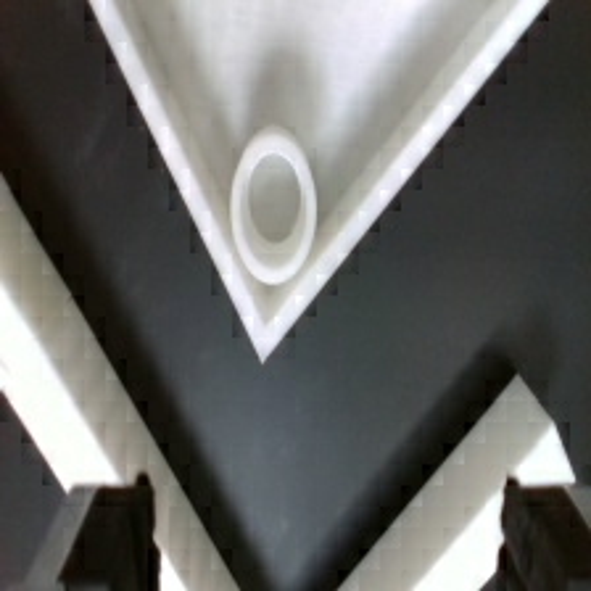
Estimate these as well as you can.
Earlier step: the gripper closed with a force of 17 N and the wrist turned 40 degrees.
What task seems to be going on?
It looks like an assembly task with white parts, though the exact step isn't clear.
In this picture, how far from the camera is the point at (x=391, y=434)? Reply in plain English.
Somewhere near 8.2 in.
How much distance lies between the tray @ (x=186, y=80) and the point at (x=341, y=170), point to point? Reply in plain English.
Around 2.7 in.
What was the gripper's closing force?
17 N
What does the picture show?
A white panel with a raised rim and a round ring in its corner lies on a dark surface, with white bars and dark gripper fingers near the bottom.
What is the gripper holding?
The gripper doesn't appear to be holding anything.
